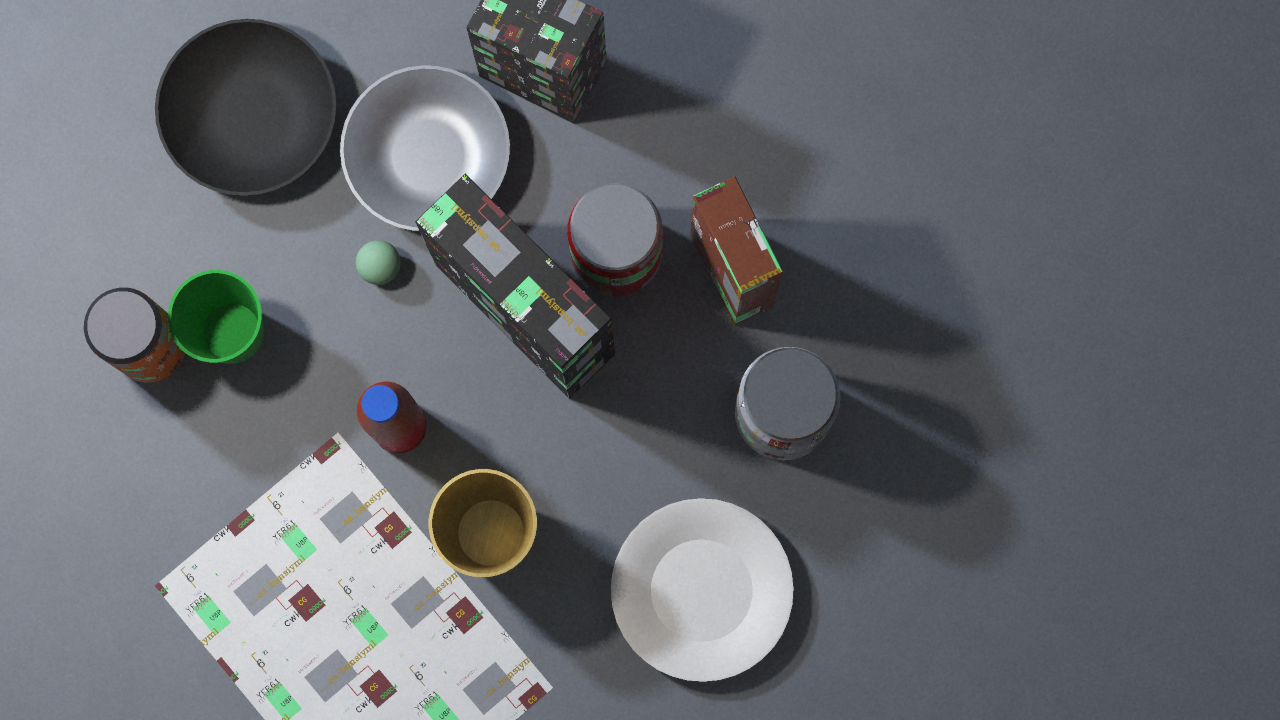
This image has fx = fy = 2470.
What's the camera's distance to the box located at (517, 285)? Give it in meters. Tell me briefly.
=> The depth of the box located at (517, 285) is 2.0 meters.
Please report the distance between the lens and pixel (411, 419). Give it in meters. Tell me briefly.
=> Relative to the camera, pixel (411, 419) sits at a depth of 2.1 meters.
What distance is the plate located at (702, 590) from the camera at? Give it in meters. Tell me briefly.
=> In this image, the depth of the plate located at (702, 590) is roughly 2.2 meters.
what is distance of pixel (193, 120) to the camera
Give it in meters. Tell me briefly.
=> In camera coordinates, pixel (193, 120) has a depth of 2.2 meters.
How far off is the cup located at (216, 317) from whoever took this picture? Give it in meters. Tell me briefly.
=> The camera is separated from the cup located at (216, 317) by 2.2 meters.
